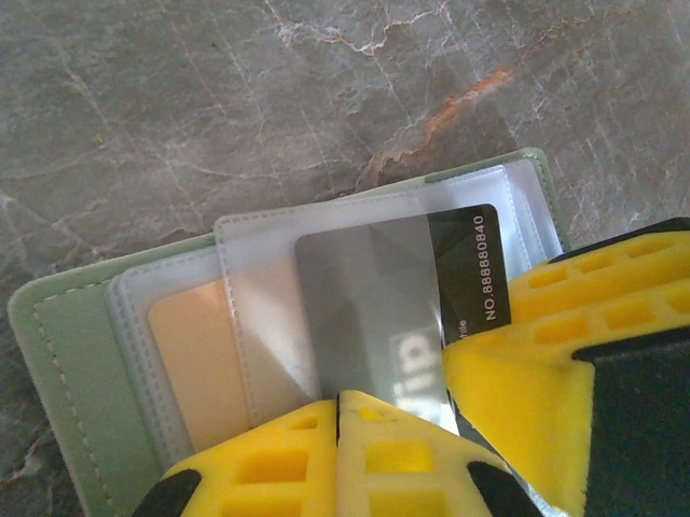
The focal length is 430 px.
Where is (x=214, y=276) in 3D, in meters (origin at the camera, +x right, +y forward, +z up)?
(-0.026, 0.089, -0.004)

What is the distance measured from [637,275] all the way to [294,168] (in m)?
0.086

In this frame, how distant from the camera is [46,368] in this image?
0.252 ft

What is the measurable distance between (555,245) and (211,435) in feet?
0.422

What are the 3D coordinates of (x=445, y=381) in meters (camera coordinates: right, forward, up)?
(0.027, 0.108, -0.031)

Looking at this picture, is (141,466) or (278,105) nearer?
(141,466)

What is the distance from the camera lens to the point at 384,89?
123mm

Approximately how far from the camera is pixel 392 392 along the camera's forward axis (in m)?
0.101

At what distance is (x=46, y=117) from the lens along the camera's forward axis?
0.080 meters

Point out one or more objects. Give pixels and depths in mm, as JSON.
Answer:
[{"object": "frosted sleeve", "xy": [264, 312], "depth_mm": 92}]

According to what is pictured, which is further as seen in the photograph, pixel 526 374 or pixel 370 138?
pixel 370 138

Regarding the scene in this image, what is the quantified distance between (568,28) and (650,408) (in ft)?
0.555

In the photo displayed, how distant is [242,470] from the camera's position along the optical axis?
0.067 metres

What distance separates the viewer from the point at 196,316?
87 millimetres

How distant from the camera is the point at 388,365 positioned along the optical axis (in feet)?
0.331

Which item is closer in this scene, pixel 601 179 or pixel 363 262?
pixel 363 262

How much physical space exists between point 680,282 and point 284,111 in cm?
9.5

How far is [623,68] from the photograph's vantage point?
7.86 inches
